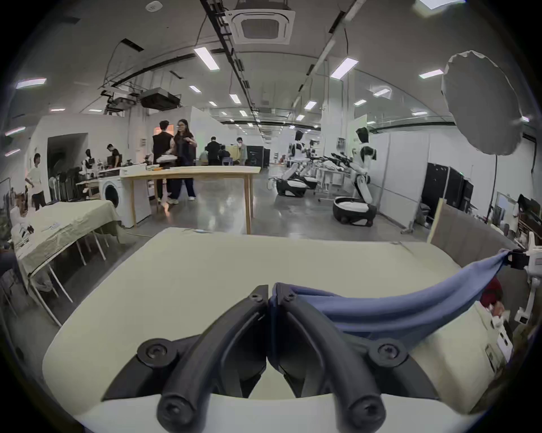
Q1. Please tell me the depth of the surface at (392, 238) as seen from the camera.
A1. 191.7cm.

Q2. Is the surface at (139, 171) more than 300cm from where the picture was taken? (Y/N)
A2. N.

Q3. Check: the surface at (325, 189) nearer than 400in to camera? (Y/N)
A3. Y.

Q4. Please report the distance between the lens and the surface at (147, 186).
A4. 195.1cm.

